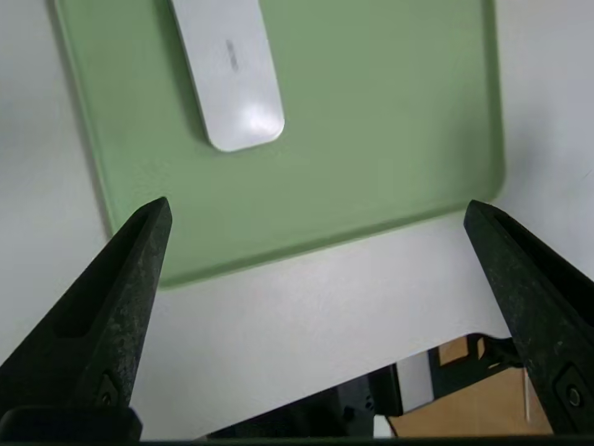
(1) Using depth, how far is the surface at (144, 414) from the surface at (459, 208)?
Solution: The distance is about 0.352 meters.
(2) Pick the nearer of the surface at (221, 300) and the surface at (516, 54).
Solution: That's the surface at (221, 300).
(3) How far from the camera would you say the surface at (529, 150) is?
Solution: The depth is 0.439 meters.
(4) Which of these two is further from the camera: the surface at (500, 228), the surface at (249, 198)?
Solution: Probably the surface at (249, 198).
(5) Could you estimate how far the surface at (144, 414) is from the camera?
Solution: I'd estimate 0.326 meters.
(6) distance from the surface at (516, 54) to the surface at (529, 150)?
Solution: My estimate is 0.102 meters.
